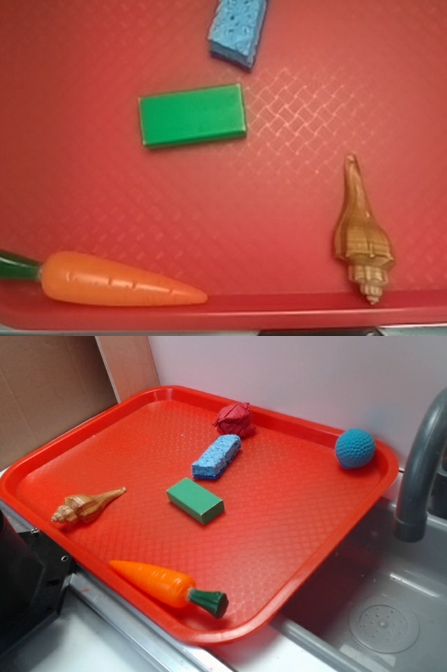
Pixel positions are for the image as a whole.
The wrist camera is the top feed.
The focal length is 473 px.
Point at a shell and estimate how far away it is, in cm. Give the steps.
Pixel: (360, 236)
Endpoints: (333, 241), (379, 223)
Size in the image = √((379 - 333)² + (241 - 223)²) = 49 px
True size ≈ 2.8 cm
Distance = focal length × true size / size in the image = 473 × 2.8 / 49 = 27.0 cm
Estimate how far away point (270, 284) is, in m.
0.285
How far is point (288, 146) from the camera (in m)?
0.288
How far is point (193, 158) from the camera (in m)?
0.286
